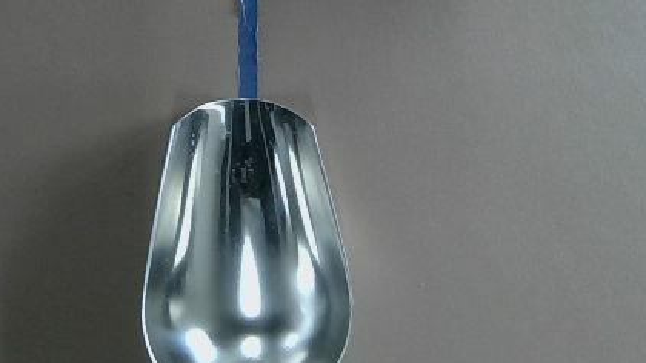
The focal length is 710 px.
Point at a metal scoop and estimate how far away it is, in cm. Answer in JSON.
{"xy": [246, 294], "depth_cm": 33.8}
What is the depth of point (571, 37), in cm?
36.2
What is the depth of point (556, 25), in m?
0.36
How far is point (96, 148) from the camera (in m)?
0.37
